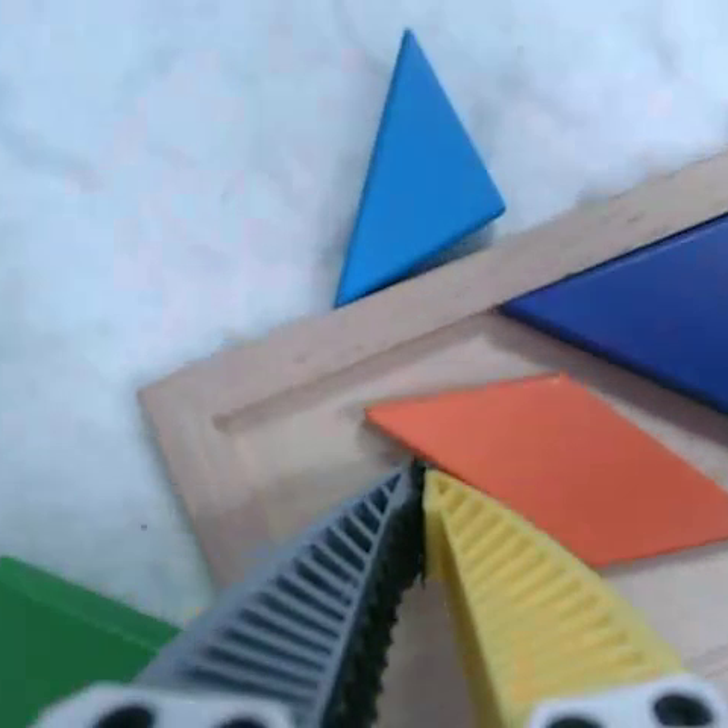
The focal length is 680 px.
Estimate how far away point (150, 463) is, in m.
0.123
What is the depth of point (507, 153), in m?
0.126
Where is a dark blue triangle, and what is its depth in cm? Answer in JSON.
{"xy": [690, 319], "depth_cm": 12.0}
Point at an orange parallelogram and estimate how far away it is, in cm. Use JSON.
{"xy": [569, 461], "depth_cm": 11.9}
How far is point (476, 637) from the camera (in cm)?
8.8
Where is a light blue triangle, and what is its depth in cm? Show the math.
Position in the image: (417, 175)
Endpoints: (367, 167), (503, 203)
Size in the image = √((503 − 367)² + (203 − 167)²) = 141 px
Real size ≈ 2.4 cm
Depth = focal length × real size / size in the image = 680 × 2.4 / 141 = 11.6 cm
